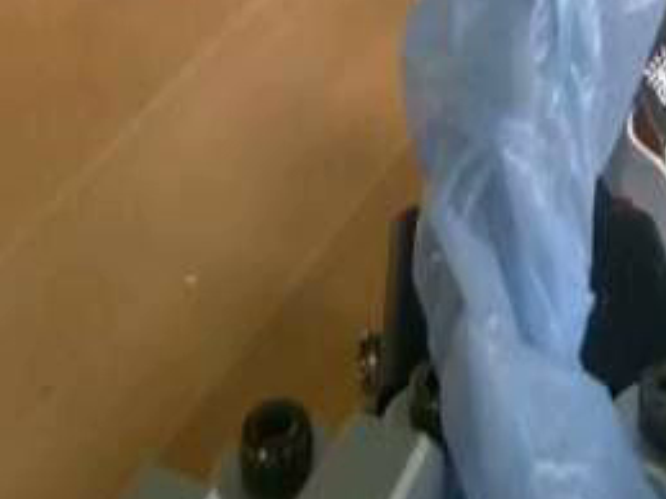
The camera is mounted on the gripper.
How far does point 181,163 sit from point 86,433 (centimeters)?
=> 14.3 centimeters.
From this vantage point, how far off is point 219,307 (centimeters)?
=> 53.5 centimeters.
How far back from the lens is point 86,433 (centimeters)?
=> 50.9 centimeters.
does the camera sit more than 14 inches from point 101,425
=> Yes.
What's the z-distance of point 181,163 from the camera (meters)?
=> 0.573 meters.
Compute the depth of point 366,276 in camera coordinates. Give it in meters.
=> 0.537 meters.
